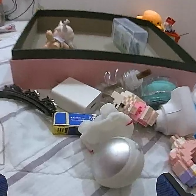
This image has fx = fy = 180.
the silver dome at pixel 118,162 depth from viewpoint ... 13 cm.
which nearer the small figurine at pixel 60,36 or the point at 139,14 ... The small figurine at pixel 60,36.
depth at the point at 148,66 ... 24 cm.
the point at 31,160-the point at 98,16 closer to camera ... The point at 31,160.
lens-to-point at 37,168 distance ... 15 cm.
distance the point at 98,16 to the small figurine at pixel 60,36 ... 14 cm.
the point at 167,151 range from camera ... 19 cm.
distance the silver dome at pixel 118,162 to the point at 31,160 ... 8 cm.
